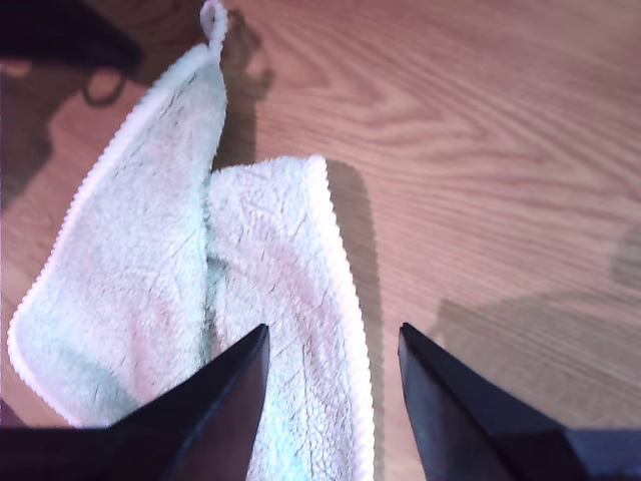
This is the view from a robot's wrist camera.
distance from camera to the surface at (498, 464)? Reply in plain English. Answer: The distance from the camera to the surface at (498, 464) is 7.3 centimetres.
distance from camera to the surface at (228, 96)? Reply in plain English. Answer: The distance from the camera to the surface at (228, 96) is 28.8 centimetres.
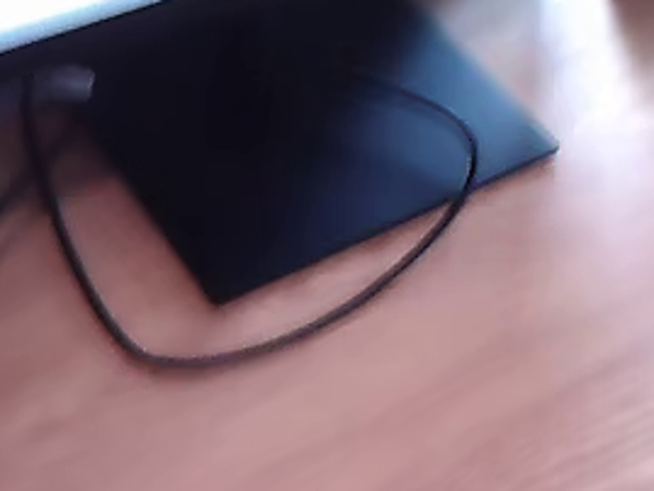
distance from camera to the surface at (30, 489)? Reply in plain English. Answer: The distance from the camera to the surface at (30, 489) is 39.3 centimetres.
distance from camera to the surface at (30, 110)? Reply in plain English. Answer: The distance from the camera to the surface at (30, 110) is 52.3 centimetres.
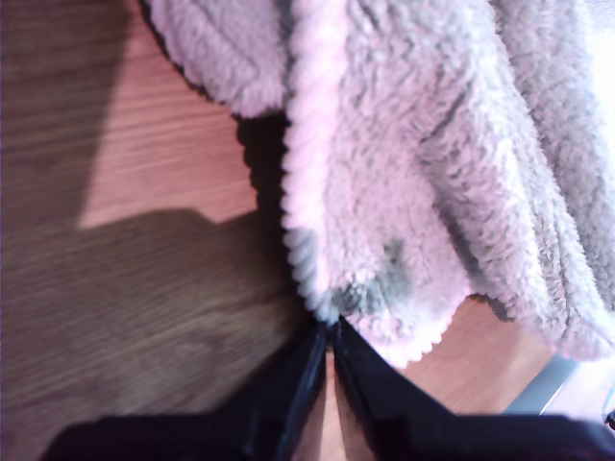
distance from camera to the surface at (194, 137)? Reply in plain English. Answer: The distance from the camera to the surface at (194, 137) is 10.2 centimetres.
distance from camera to the surface at (493, 177)? Reply in plain English. Answer: The distance from the camera to the surface at (493, 177) is 11.6 centimetres.
